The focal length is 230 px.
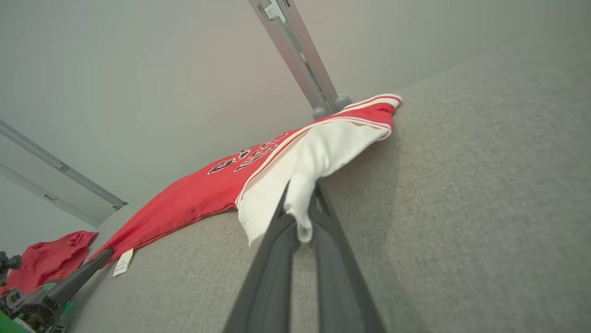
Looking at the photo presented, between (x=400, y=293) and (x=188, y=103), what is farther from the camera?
(x=188, y=103)

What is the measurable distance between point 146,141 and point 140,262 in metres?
0.592

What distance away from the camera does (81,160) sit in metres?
0.838

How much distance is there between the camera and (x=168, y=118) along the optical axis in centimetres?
67.2

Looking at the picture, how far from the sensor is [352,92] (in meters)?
0.571

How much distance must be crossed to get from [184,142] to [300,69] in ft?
1.444

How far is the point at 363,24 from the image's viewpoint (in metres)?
0.466

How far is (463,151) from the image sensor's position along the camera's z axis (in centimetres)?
15.4

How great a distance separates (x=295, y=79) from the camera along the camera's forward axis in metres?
0.560

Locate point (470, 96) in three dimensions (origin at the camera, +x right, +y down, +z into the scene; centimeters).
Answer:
(14.9, -5.9, 18.9)

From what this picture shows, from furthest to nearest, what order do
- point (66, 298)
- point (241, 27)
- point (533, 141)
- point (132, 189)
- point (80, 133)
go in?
point (132, 189)
point (80, 133)
point (241, 27)
point (66, 298)
point (533, 141)

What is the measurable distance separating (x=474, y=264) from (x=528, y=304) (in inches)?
0.94

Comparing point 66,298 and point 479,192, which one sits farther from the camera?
point 66,298

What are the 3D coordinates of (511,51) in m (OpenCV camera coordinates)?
(0.205, -0.109, 0.204)

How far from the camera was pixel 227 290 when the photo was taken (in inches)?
6.82

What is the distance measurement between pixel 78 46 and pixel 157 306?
0.699 metres

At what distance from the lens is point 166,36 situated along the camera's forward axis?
0.517 m
